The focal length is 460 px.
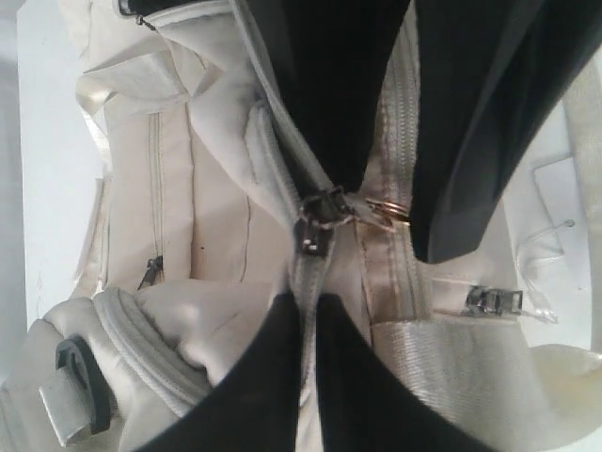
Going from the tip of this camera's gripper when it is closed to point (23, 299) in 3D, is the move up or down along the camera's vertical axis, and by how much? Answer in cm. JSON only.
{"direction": "down", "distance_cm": 9.3}

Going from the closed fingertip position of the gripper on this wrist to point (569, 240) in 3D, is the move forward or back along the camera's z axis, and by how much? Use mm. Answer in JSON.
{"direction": "forward", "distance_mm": 123}

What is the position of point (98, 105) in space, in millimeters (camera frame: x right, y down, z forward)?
(-193, -96, 451)

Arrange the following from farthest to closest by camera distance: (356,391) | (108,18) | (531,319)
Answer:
(108,18) → (531,319) → (356,391)

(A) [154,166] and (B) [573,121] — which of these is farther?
(A) [154,166]

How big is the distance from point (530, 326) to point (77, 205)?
490mm

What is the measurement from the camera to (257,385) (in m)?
0.08

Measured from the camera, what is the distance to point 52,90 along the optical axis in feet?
2.09

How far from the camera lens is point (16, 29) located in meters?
0.77

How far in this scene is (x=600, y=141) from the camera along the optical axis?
240mm

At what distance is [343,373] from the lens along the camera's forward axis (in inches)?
3.15

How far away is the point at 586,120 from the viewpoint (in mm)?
245

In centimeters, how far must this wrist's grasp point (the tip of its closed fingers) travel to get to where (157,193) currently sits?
30.8

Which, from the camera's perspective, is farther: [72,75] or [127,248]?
[72,75]

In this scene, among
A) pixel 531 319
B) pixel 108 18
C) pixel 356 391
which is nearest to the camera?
pixel 356 391

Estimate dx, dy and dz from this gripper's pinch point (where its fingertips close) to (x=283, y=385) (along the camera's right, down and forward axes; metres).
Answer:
(-0.004, -0.002, -0.042)

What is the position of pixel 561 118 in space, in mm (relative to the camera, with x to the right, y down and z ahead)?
(142, -47, 253)

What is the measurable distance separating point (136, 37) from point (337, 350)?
36.5cm

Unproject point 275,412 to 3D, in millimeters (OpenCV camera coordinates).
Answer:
(-3, 31, 69)

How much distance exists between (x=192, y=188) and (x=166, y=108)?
8.4 centimetres

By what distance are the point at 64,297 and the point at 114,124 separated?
23.2 centimetres

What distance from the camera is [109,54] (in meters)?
0.40

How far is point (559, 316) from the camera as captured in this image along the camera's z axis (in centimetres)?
23.9

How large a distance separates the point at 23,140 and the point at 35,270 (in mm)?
207

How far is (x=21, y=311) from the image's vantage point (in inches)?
24.22

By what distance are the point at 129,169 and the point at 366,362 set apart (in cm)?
38.6

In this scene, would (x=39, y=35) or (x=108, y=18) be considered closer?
(x=108, y=18)
